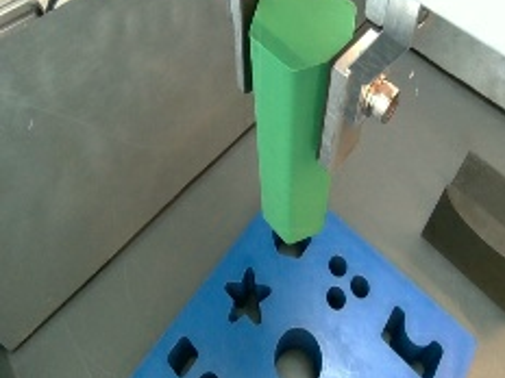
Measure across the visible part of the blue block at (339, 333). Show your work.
True span ~ 28.4 cm
Edge pixels: (166, 333), (466, 333)
Span in the image = 466 - 166 = 300 px
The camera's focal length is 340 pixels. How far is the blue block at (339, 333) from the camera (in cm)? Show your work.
Depth = focal length * true span / span in the image = 340 * 28.4 / 300 = 32.2 cm
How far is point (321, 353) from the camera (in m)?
0.315
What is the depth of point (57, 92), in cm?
36.4
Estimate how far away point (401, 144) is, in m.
0.492
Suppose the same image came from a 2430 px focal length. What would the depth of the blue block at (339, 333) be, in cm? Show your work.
Depth = focal length * true span / span in the image = 2430 * 28.4 / 300 = 230.0 cm
